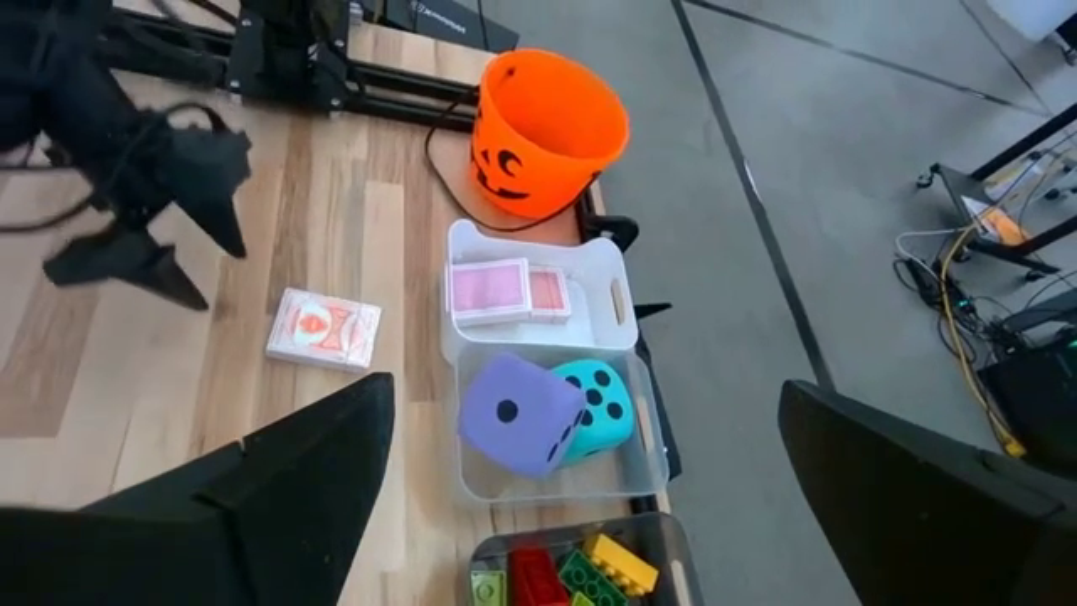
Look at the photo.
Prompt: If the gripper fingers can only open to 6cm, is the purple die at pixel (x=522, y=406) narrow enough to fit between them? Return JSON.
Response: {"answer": false}

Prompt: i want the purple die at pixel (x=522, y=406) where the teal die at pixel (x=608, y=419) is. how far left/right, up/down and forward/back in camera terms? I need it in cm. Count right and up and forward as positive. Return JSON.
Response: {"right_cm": 7.6, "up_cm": -2.7, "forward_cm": 8.0}

